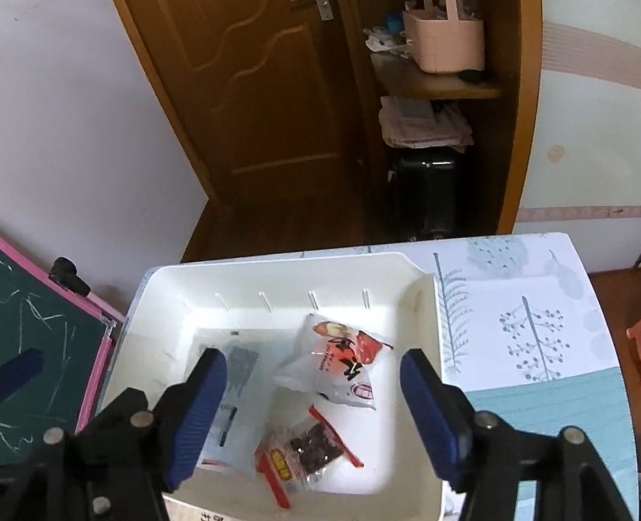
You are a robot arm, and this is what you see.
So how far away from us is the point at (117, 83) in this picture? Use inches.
37.0
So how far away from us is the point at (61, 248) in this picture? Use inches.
29.5
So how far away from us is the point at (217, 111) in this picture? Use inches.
50.8
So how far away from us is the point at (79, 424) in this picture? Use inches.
17.9
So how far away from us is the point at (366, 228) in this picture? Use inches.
55.0
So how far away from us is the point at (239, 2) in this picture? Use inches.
35.7
